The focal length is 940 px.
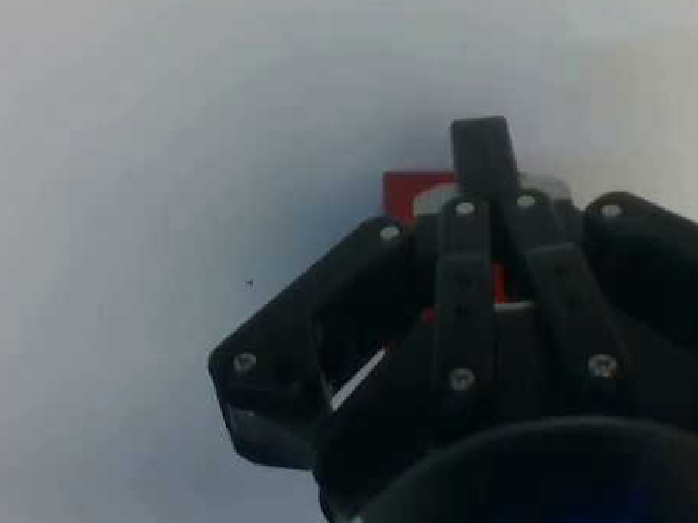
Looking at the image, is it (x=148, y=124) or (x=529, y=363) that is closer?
(x=529, y=363)

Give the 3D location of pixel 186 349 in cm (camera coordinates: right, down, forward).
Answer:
(-6.2, 3.4, 36.1)

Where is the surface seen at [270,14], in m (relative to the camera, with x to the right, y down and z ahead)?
(-0.023, -0.074, 0.288)

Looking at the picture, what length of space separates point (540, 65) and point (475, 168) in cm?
10.5

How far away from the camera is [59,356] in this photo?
0.367 metres

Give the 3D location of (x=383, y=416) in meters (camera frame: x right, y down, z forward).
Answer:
(0.005, 0.024, 0.143)

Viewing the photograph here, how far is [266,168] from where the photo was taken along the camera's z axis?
31.7 centimetres

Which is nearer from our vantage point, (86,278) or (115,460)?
(86,278)

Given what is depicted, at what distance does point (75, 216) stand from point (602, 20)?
0.611ft

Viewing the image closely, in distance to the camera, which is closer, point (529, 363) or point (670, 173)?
point (529, 363)

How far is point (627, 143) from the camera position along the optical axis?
0.304 meters

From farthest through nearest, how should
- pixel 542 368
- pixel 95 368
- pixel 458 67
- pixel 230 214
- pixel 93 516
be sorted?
pixel 93 516
pixel 95 368
pixel 230 214
pixel 458 67
pixel 542 368

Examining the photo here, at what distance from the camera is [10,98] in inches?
12.18

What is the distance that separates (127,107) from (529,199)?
0.169 m

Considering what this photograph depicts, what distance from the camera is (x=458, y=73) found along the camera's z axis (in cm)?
29.4

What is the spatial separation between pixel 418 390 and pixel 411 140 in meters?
0.172

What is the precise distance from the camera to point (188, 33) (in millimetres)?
293

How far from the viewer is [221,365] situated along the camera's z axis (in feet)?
0.532

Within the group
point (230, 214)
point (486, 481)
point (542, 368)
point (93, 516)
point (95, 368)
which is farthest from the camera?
point (93, 516)

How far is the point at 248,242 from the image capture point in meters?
0.333

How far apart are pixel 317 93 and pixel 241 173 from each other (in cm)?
3.9

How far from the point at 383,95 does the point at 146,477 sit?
0.658 feet

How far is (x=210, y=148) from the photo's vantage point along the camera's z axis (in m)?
0.314
